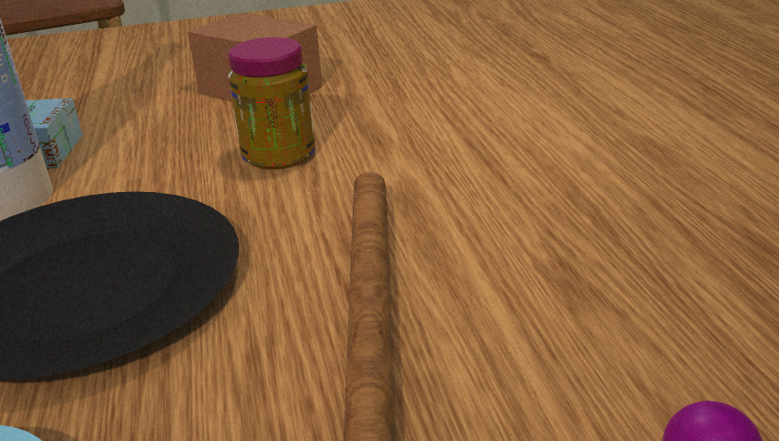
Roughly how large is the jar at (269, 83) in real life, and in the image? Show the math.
True span: about 11.0 cm
Edge pixels: (262, 37), (283, 168)
Span in pixels = sqrt((283 - 262)^2 + (168 - 37)^2) = 133 px
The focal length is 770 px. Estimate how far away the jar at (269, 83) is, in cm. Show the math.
Distance from the camera = focal length * true span / span in pixels = 770 * 11.0 / 133 = 63.7 cm
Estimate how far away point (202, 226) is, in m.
0.56
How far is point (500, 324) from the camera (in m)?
0.47
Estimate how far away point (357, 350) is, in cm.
41.4
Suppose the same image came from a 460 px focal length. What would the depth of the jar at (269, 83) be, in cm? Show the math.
Distance from the camera = focal length * true span / span in pixels = 460 * 11.0 / 133 = 38.0 cm
